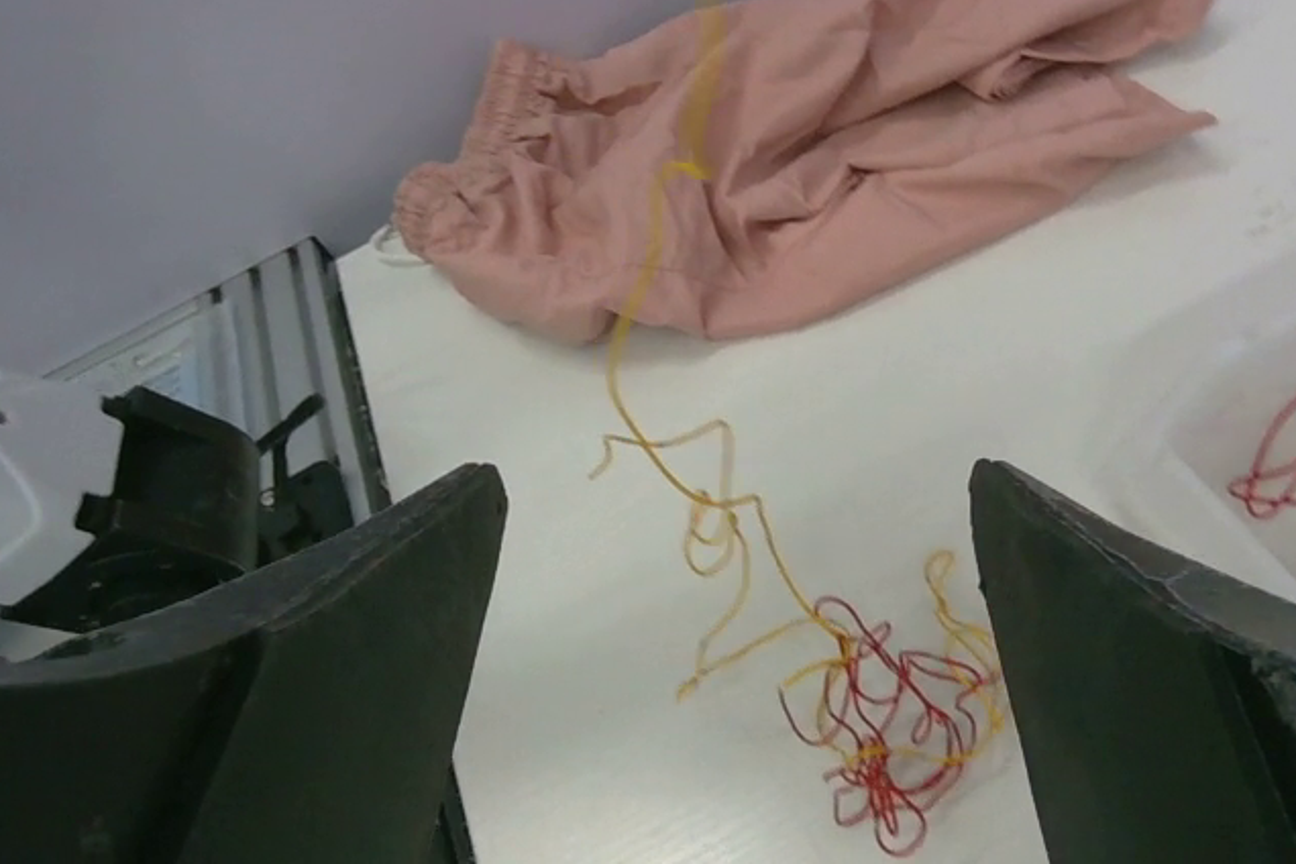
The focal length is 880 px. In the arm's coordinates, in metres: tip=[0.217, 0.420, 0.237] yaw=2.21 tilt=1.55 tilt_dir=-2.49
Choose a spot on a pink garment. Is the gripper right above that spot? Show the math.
Pink garment: pixel (920, 119)
Where the gripper would land: (882, 791)
Gap right in the image ≈ 0.059 m
Gap up in the image ≈ 0.356 m
Image right, in the arm's axes = (cos(yaw), sin(yaw)) = (cos(2.21), sin(2.21)) = (-0.597, 0.803)
Image up, in the arm's axes = (-sin(yaw), cos(yaw)) = (-0.803, -0.597)
Move = gap right * image right + gap up * image up = 0.059 * (-0.597, 0.803) + 0.356 * (-0.803, -0.597) = (-0.321, -0.165) m
Goal = tip + move = (0.217, 0.420) + (-0.321, -0.165) = (-0.104, 0.255) m
Length of the move = sqrt((-0.321)^2 + (-0.165)^2) = 0.361 m
Lined up (within 0.02 m)? 0.361 >= 0.02, so no
